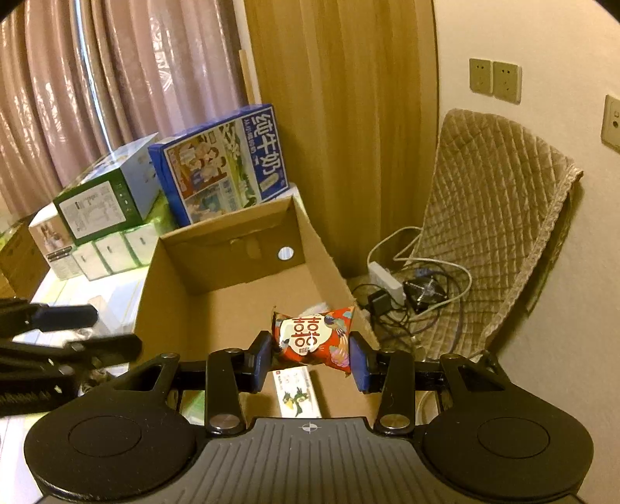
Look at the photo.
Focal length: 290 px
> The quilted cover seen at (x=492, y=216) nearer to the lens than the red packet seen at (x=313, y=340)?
no
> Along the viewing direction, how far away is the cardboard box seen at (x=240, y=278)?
It's about 47.7 cm away.
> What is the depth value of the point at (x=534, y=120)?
I'd estimate 40.5 cm.
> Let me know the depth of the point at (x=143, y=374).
Around 7.4 cm.
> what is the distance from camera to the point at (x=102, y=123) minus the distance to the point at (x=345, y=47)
The point at (x=102, y=123) sits 54.6 cm further back.
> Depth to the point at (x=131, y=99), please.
It's roughly 111.1 cm from the lens.
